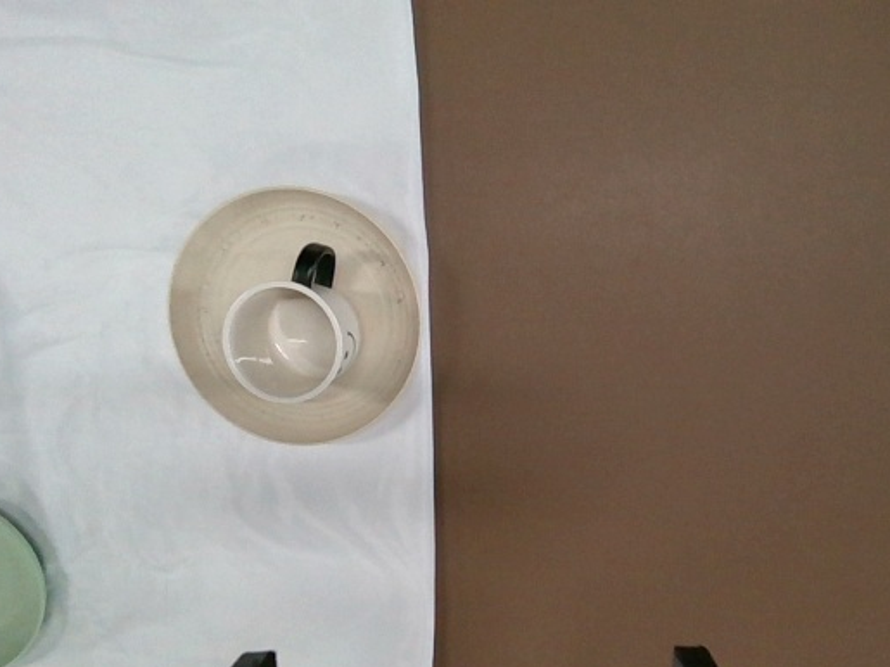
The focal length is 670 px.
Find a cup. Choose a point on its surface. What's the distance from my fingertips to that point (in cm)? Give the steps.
Where the fingertips would meet: pixel (477, 660), depth ≈ 16.4 cm
Cup: pixel (287, 332), depth ≈ 60.9 cm
Forward = object depth − fingertip depth = 60.9 − 16.4 = 44.5 cm
Right of the fingertips ≈ -20.2 cm
Down from the fingertips ≈ -13.7 cm
Straight-line distance = √(forward² + right² + down²) = √(44.5² + (-20.2)² + (-13.7)²) = 50.8 cm
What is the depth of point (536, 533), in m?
0.654
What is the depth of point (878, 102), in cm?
56.6
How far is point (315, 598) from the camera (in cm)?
66.7
